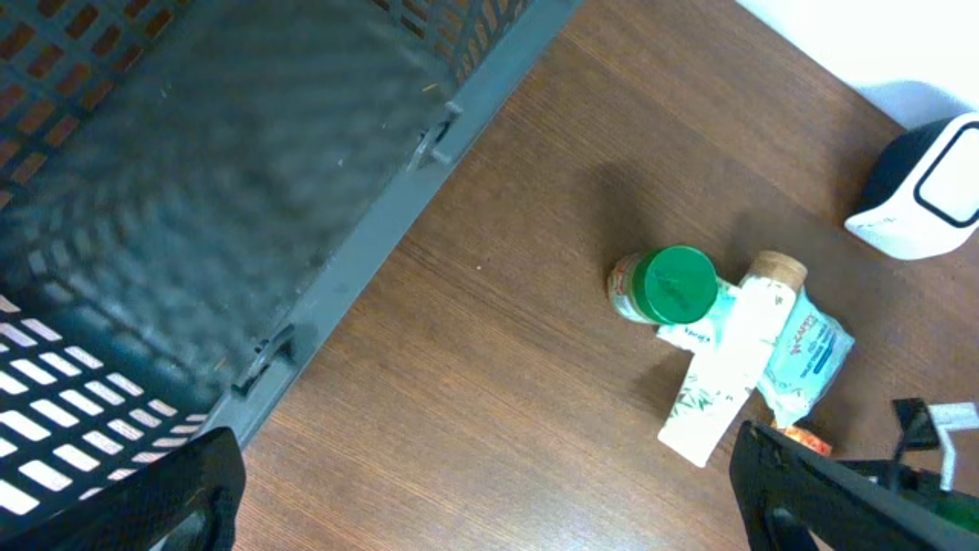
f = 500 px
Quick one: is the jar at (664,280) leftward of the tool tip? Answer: no
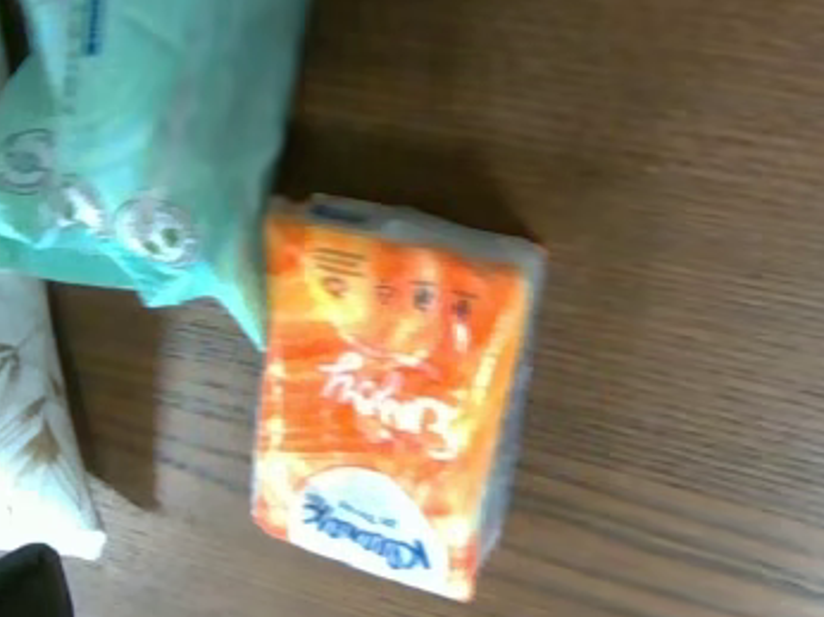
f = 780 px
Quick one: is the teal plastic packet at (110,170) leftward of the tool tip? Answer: yes
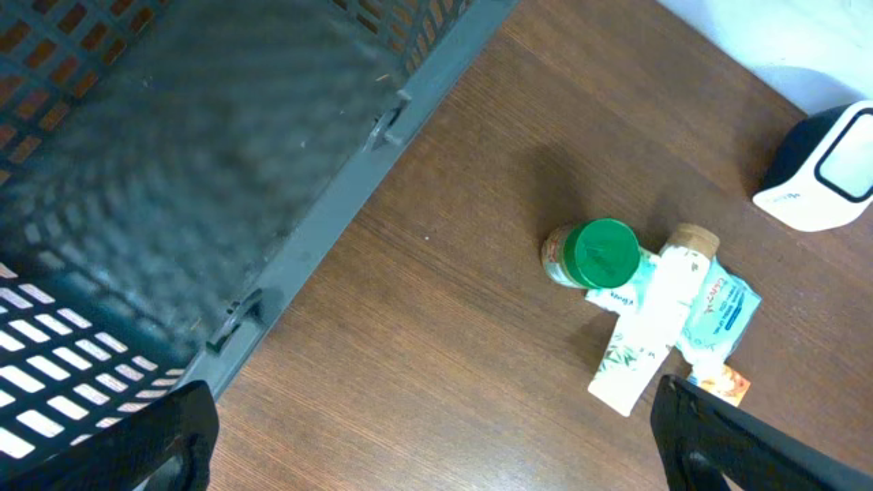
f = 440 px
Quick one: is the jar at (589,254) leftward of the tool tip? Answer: no
